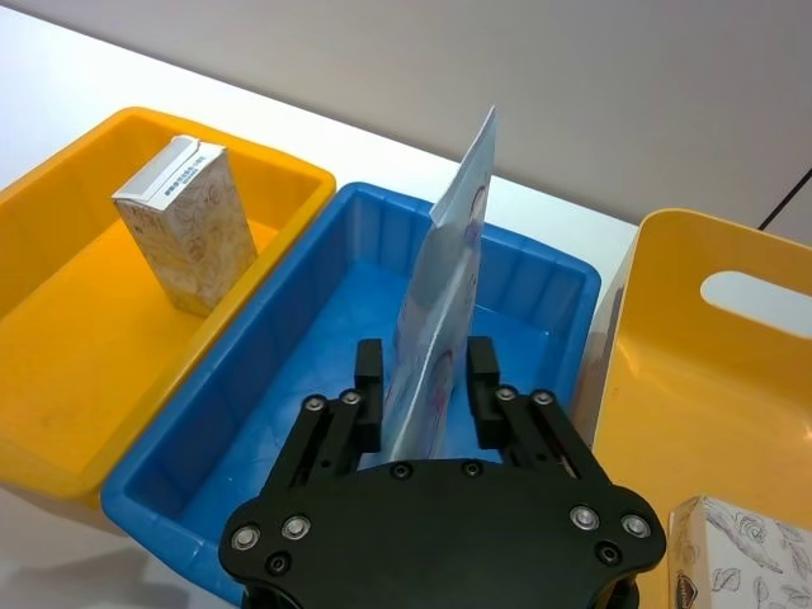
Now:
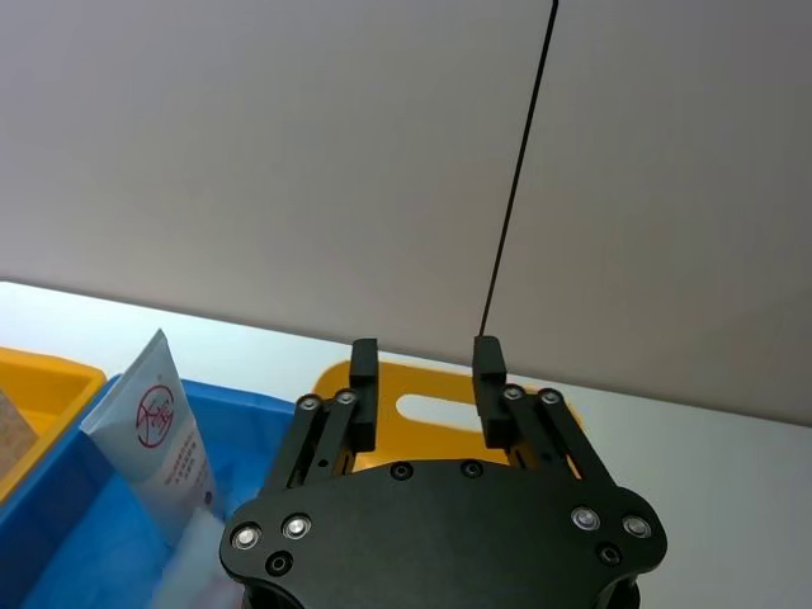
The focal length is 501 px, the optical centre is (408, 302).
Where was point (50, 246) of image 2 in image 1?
[258, 34]
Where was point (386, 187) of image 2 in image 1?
out of view
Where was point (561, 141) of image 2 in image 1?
out of view
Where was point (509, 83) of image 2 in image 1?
out of view
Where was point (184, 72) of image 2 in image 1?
out of view
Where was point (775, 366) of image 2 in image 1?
out of view
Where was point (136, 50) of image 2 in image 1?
out of view
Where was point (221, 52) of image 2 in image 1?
out of view
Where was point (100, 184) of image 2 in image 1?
out of view
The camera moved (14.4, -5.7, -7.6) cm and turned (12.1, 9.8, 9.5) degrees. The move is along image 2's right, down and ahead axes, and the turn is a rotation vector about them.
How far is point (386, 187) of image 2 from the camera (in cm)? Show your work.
Match in image 1: out of view, so can't triangulate
Depth ≈ 43.2 cm
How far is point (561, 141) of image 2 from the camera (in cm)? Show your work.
Match in image 1: out of view, so can't triangulate
Depth ≈ 38.4 cm
